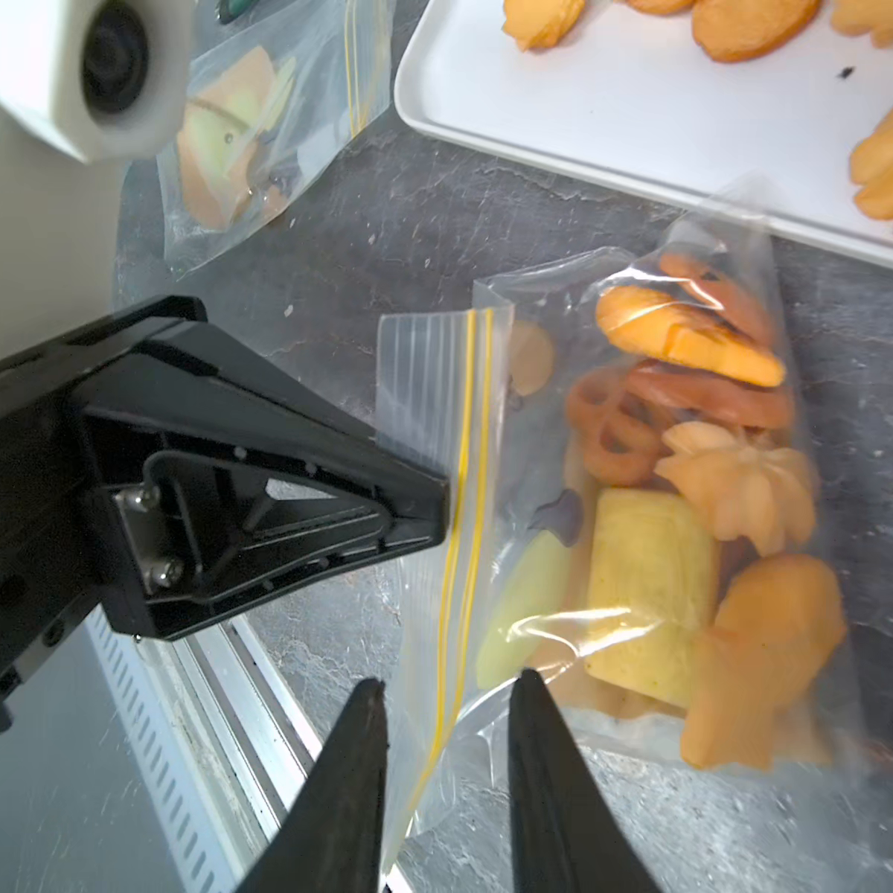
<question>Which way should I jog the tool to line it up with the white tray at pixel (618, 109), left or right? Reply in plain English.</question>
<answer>Right, as far as I can tell.</answer>
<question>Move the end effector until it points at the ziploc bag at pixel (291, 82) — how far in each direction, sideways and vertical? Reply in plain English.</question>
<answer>Roughly 11.0 centimetres to the left and 13.7 centimetres up.</answer>
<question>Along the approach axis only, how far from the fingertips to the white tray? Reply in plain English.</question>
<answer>I'd say 18.6 centimetres.</answer>
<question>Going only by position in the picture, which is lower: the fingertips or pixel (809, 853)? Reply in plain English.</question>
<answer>In the picture, pixel (809, 853) appears lower than the fingertips.</answer>
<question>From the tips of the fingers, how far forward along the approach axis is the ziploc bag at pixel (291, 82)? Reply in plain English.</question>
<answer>Approximately 36.2 centimetres.</answer>
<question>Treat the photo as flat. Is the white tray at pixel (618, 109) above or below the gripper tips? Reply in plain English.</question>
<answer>The white tray at pixel (618, 109) appears above the gripper tips in the photo.</answer>
